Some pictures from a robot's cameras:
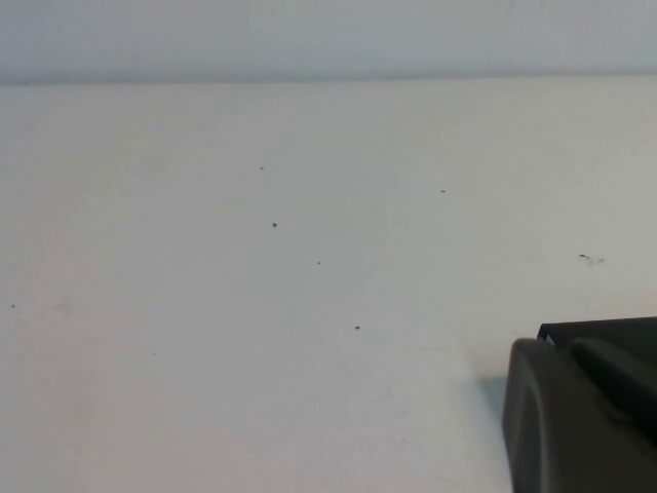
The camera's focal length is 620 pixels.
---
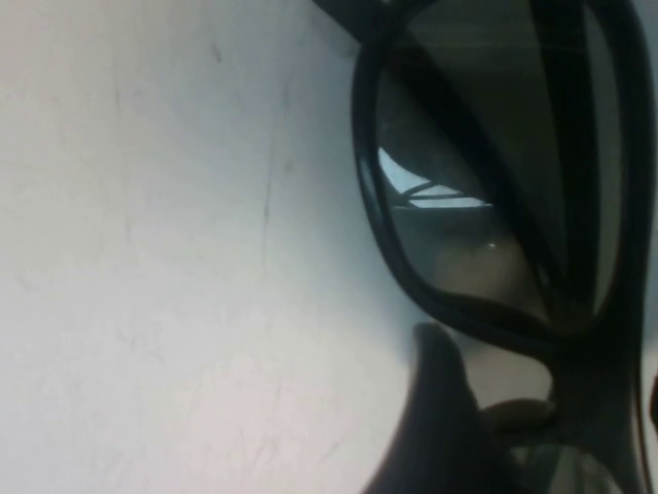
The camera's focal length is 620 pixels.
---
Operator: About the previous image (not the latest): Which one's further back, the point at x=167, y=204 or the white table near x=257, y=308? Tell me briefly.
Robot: The point at x=167, y=204 is further away.
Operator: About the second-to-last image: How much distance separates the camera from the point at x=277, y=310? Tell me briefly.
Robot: Looks like 35.7 centimeters.
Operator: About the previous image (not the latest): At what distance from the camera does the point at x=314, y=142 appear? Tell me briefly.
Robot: Depth: 53.1 centimeters.
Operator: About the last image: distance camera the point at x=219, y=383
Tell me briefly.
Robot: Looks like 13.5 centimeters.
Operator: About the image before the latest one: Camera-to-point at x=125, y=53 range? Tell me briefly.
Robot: Around 56.4 centimeters.
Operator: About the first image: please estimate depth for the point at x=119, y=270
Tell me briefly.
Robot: Looks like 37.9 centimeters.
